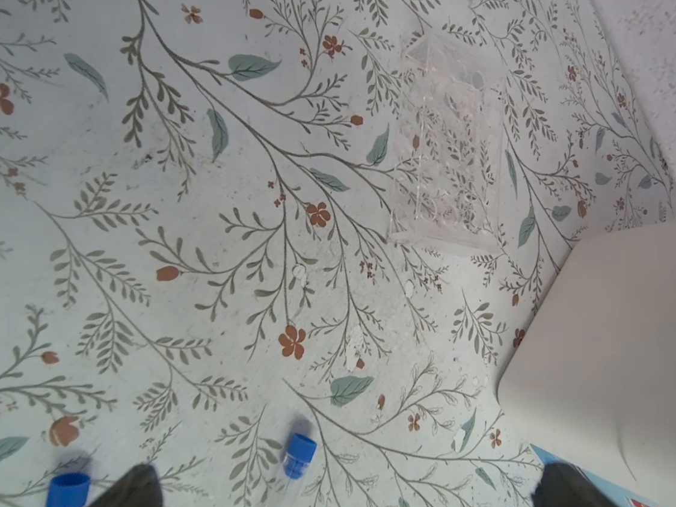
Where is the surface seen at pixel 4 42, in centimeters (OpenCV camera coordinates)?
(-15.0, -8.9, 19.0)

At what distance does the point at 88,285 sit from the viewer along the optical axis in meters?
0.199

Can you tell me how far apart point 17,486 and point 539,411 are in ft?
0.984

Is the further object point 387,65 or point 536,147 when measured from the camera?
point 536,147

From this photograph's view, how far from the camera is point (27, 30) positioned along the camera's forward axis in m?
0.194

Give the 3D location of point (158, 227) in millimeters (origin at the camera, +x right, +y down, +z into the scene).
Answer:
(-93, -13, 215)

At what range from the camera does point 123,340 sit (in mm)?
205

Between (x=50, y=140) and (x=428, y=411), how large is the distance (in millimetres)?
271

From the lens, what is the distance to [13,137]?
189 millimetres

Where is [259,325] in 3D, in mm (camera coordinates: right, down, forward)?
(-45, 39, 236)

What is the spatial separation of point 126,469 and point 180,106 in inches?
6.91

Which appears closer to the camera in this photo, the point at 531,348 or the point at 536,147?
the point at 531,348

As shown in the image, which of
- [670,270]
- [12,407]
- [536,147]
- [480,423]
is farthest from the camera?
[536,147]

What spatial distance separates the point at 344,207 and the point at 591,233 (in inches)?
11.27

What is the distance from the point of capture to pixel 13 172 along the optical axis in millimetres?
189

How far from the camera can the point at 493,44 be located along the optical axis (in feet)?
1.130

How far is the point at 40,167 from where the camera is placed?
0.634 ft

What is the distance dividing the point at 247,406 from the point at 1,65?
7.60 inches

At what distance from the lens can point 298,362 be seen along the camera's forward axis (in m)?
0.246

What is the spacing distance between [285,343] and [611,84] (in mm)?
444

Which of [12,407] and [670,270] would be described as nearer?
[12,407]

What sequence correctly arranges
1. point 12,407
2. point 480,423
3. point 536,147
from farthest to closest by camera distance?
point 536,147
point 480,423
point 12,407

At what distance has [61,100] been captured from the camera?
0.199 m
